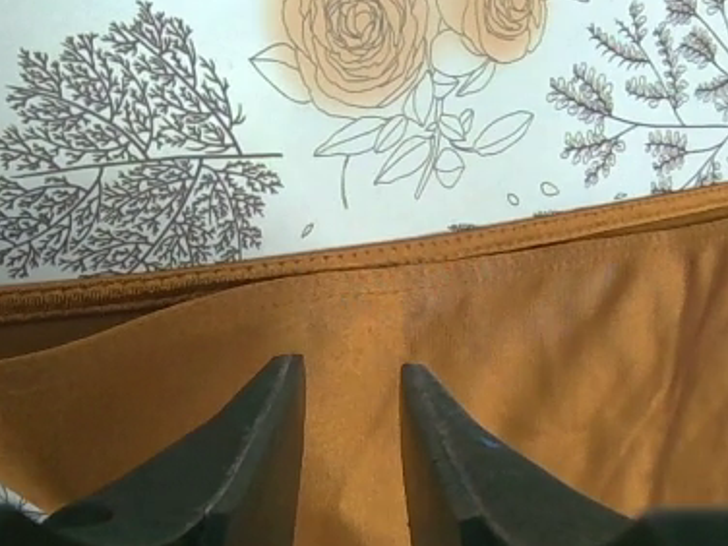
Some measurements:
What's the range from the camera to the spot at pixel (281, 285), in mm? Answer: approx. 170 millimeters
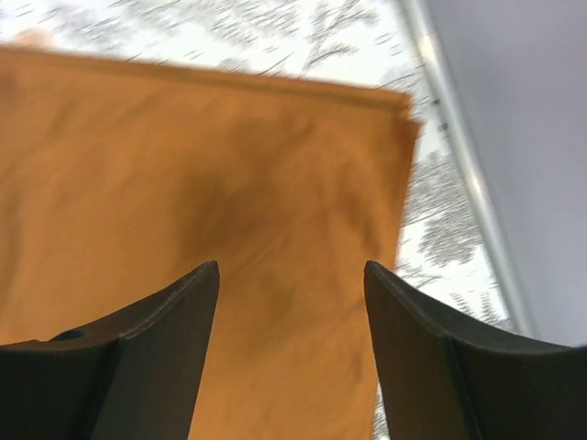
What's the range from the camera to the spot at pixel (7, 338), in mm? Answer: approx. 223 millimeters
